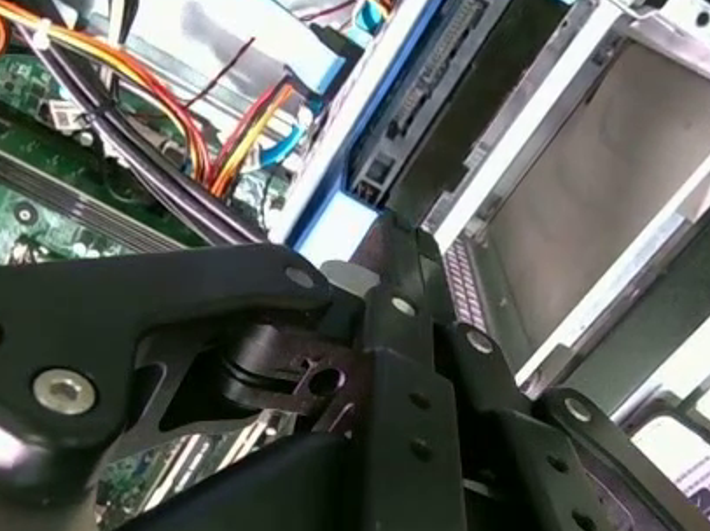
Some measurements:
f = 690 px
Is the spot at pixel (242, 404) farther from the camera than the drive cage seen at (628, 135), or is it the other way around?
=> drive cage seen at (628, 135)
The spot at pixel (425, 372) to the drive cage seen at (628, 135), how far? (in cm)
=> 18.5
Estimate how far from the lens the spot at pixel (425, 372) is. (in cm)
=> 10.0
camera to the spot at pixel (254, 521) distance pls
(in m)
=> 0.071
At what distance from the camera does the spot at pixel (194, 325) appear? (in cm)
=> 9.6
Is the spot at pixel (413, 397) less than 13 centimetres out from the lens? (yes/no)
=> Yes
